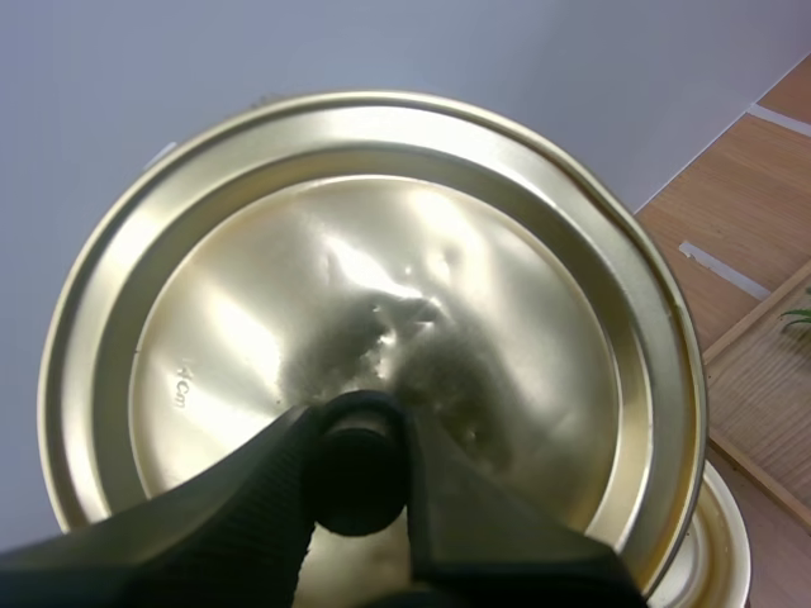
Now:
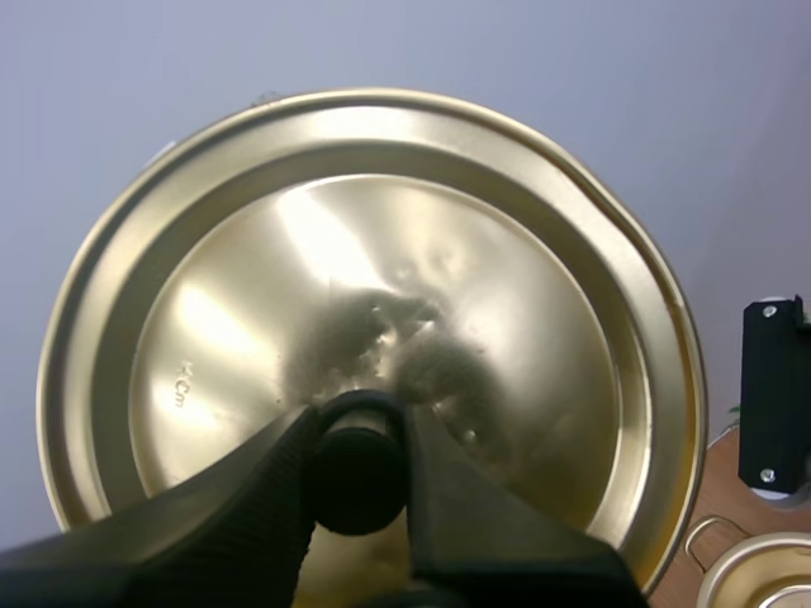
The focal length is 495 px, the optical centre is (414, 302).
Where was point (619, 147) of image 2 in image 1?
out of view
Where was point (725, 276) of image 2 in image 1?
[548, 98]
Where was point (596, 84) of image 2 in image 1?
out of view
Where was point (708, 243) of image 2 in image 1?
[533, 40]
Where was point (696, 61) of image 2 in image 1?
out of view
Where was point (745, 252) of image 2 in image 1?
[574, 64]
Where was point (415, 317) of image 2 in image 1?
moved
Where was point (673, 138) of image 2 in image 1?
out of view
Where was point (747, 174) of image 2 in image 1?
out of view
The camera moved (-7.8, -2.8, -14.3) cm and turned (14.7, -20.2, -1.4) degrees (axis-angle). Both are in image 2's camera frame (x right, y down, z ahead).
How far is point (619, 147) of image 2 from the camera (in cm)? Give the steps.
Match in image 1: out of view, so can't triangulate
Depth by eye ≈ 34.9 cm
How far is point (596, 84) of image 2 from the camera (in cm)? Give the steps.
Match in image 1: out of view, so can't triangulate
Depth by eye ≈ 32.2 cm
